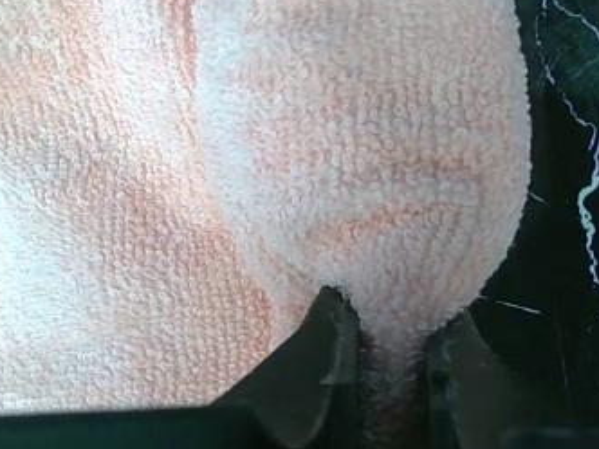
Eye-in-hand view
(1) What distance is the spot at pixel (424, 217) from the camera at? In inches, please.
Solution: about 4.6 in
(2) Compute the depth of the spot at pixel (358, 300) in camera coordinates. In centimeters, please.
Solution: about 12.2 cm
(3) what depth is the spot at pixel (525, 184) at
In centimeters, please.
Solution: about 12.5 cm
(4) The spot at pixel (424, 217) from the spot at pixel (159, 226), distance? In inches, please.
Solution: about 2.7 in
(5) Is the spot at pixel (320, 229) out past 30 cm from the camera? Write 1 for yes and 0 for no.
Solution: 0
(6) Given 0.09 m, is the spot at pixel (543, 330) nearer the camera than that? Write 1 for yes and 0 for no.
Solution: 0
